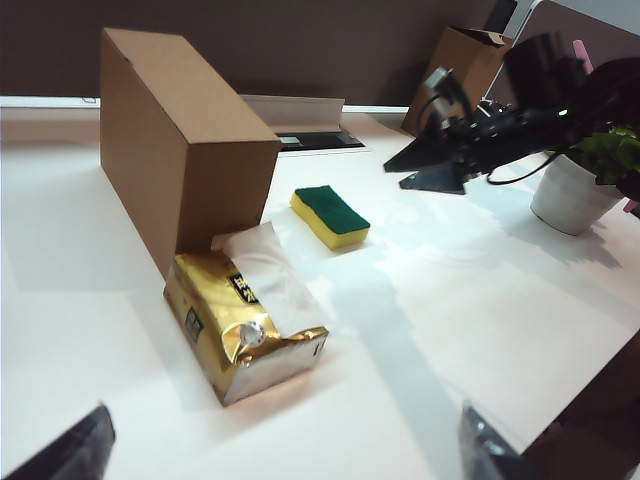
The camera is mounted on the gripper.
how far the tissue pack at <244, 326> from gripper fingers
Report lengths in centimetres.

29.8 centimeters

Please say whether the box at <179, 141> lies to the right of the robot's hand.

nope

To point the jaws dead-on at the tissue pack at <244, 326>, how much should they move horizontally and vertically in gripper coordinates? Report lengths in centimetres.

left by 6.4 centimeters, down by 17.0 centimeters

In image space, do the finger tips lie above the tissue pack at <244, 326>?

nope

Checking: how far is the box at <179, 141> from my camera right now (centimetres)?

37.8 centimeters

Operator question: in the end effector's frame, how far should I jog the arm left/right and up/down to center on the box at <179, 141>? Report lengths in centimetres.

left by 11.8 centimeters, down by 3.1 centimeters

